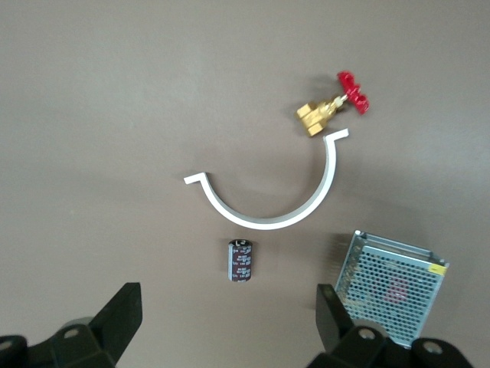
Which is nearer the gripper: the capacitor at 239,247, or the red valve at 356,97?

capacitor

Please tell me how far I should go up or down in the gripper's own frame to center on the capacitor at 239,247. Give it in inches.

down: 1

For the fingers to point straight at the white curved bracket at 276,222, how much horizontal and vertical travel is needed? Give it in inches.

right: 2; up: 0

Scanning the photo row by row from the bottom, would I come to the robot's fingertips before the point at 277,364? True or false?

false

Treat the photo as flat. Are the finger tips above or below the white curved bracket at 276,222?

below

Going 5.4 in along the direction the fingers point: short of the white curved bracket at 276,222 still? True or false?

true

